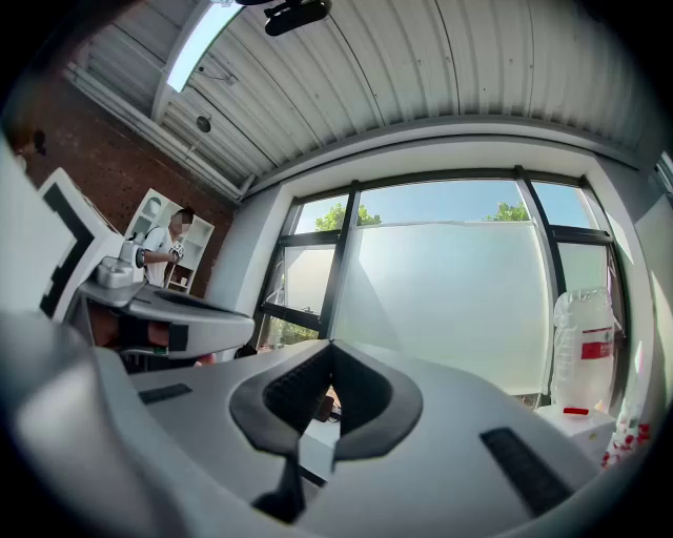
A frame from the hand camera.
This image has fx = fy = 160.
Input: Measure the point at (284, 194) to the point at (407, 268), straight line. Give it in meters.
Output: approx. 1.688 m
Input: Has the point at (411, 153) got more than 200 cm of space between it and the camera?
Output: nope
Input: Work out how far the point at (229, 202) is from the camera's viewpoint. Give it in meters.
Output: approx. 2.216 m
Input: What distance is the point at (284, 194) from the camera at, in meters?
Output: approx. 1.881 m
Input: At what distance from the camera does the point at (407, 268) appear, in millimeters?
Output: approx. 1127 mm
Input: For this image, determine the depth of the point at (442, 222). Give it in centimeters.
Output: approx. 111.0 cm
